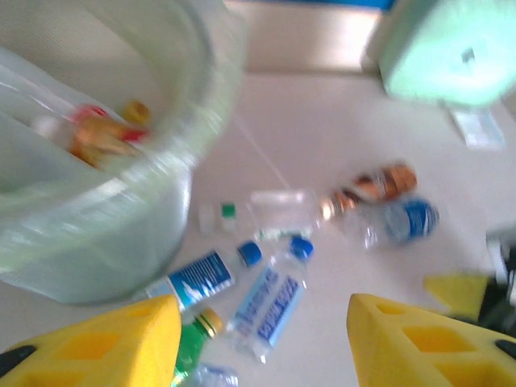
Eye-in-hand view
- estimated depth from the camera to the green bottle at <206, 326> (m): 0.35
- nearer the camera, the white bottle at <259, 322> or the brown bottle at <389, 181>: white bottle
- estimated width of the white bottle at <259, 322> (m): 0.05
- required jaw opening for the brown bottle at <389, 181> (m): 0.04
